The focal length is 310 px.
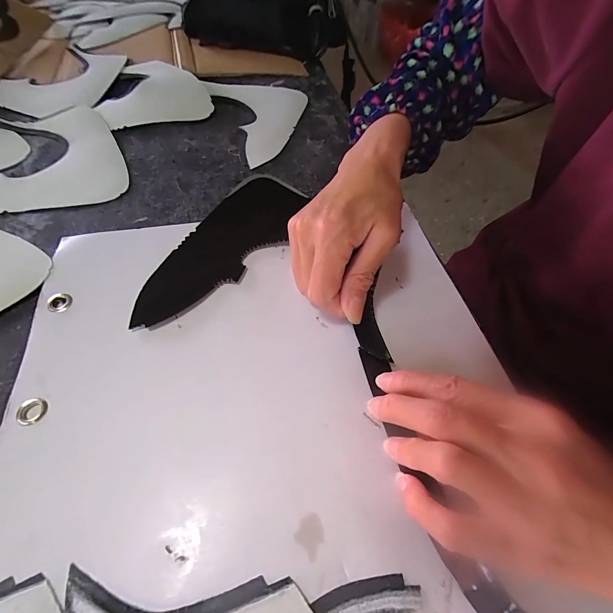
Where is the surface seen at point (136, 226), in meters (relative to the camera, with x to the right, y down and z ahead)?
(-0.152, -0.071, 0.278)

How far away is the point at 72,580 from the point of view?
0.146 m

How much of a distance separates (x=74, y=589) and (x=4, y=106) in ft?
1.729

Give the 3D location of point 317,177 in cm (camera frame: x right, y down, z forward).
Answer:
(1.1, -13.7, 33.3)

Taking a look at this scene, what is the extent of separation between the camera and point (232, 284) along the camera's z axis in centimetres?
24.2

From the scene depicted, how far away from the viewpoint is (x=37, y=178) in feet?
1.024

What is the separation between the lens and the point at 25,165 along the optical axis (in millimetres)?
329

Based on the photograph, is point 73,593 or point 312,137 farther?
point 312,137

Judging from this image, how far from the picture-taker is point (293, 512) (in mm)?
163

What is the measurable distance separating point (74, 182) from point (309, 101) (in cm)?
30.7

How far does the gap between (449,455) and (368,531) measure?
0.063 meters

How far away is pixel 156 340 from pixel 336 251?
0.138 meters

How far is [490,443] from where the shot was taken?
0.447 feet

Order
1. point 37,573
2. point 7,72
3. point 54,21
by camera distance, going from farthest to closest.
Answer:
point 54,21 → point 7,72 → point 37,573

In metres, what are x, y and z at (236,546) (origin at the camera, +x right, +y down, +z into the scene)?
(-0.035, 0.119, 0.155)

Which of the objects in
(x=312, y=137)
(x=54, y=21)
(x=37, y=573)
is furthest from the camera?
(x=54, y=21)

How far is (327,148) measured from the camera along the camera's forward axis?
1.216ft

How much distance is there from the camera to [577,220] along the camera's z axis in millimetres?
244

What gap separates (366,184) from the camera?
20.7cm

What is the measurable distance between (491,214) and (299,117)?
141.8 centimetres

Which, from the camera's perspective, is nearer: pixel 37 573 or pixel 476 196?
pixel 37 573

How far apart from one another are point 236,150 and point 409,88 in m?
0.190

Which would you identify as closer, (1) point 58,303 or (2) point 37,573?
(2) point 37,573
